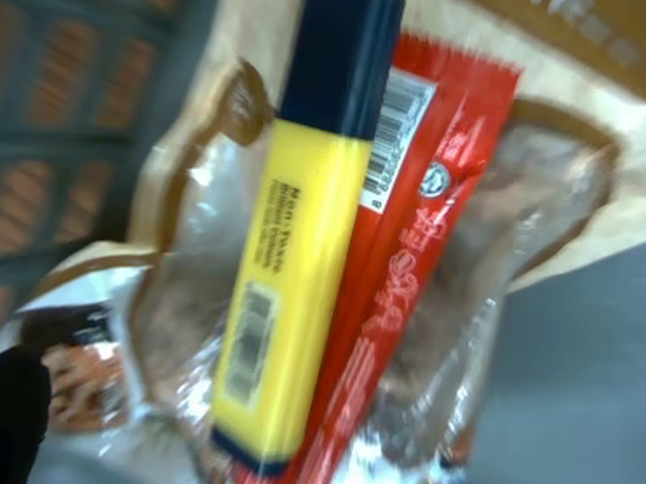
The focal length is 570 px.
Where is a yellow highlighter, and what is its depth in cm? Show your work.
Location: (321, 141)
Edges: (254, 215), (348, 238)
Span in the image = √((348 - 254)² + (238 - 215)²) = 97 px
True span ≈ 2.3 cm
Depth = focal length × true span / span in the image = 570 × 2.3 / 97 = 13.5 cm
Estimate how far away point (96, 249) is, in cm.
16.1
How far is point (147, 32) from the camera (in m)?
0.152
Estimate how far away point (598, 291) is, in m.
0.158
